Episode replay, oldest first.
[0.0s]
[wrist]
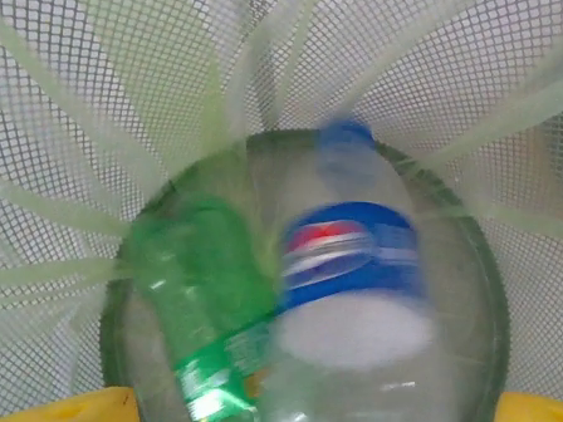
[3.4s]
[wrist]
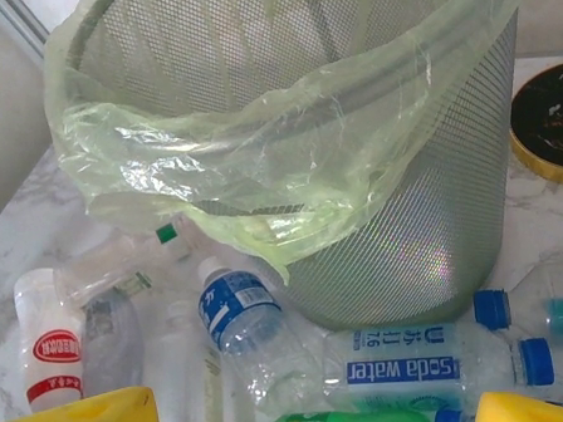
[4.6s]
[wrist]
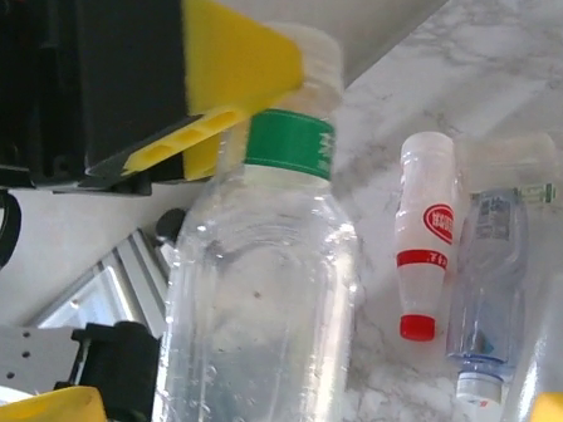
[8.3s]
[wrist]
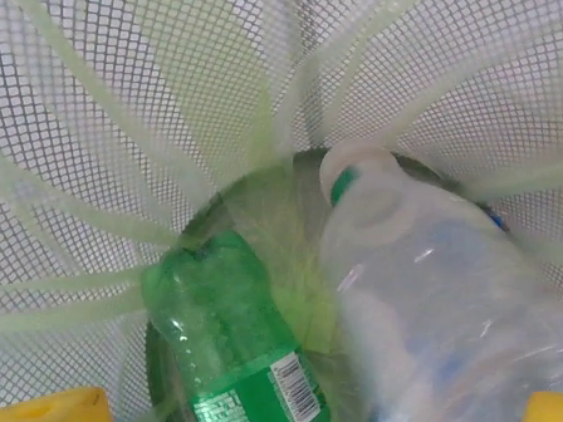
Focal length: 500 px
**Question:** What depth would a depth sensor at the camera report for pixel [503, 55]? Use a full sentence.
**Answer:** Looking through the camera, pixel [503, 55] is about 0.150 m away.

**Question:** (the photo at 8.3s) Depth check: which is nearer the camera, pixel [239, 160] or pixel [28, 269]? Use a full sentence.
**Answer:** The nearer to the camera, of pixel [239, 160] and pixel [28, 269], is pixel [28, 269].

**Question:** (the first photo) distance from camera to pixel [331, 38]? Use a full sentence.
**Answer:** The camera sees pixel [331, 38] at a depth of 0.192 m.

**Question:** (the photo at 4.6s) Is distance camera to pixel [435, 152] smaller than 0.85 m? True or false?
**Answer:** True.

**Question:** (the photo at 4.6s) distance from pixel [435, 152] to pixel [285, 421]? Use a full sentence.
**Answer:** In the real scene, pixel [435, 152] and pixel [285, 421] are separated by 0.387 m, point to point.

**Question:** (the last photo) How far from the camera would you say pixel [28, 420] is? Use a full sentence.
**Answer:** The camera is separated from pixel [28, 420] by 0.078 m.

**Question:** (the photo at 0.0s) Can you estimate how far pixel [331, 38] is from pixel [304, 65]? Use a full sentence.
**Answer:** Measured in 3D, the distance from pixel [304, 65] to pixel [331, 38] is 0.018 m.

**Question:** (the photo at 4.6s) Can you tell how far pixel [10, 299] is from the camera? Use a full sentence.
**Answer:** Pixel [10, 299] is at a depth of 0.718 m.

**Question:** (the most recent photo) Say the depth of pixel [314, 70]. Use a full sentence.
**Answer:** Pixel [314, 70] has a depth from the camera of 0.191 m.

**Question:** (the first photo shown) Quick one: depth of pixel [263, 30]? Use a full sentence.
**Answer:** The camera sees pixel [263, 30] at a depth of 0.184 m.

